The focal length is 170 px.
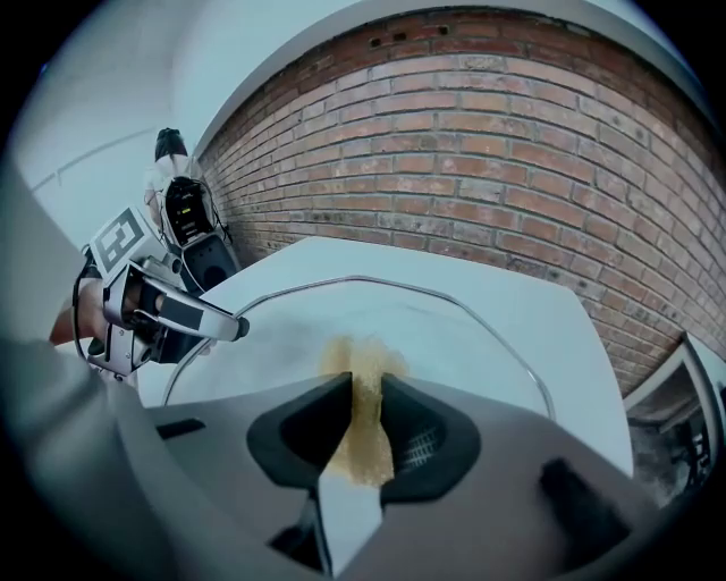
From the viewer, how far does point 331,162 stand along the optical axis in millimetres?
535

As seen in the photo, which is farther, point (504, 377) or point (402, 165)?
point (402, 165)

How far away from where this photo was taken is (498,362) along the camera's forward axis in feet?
0.577

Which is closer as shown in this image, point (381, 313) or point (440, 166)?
point (381, 313)

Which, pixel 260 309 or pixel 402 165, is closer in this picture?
pixel 260 309

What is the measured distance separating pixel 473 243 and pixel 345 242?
392mm

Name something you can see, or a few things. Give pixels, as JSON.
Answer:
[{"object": "glass", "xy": [465, 322]}, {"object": "yellow sponge", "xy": [361, 369]}]

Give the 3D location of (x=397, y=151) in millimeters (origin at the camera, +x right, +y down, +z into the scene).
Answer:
(95, -405, 414)

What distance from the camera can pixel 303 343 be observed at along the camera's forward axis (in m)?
0.226

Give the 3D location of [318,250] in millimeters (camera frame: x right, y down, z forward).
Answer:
(-139, -120, 492)

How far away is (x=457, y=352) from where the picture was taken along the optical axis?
19.8 centimetres

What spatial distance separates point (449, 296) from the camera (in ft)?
0.944

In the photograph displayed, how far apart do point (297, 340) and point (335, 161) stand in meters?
0.612

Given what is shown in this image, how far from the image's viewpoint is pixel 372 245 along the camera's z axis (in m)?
0.493

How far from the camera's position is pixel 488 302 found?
0.881ft

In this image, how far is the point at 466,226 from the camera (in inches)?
17.08

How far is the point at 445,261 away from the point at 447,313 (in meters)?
0.190

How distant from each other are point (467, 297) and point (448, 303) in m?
0.047
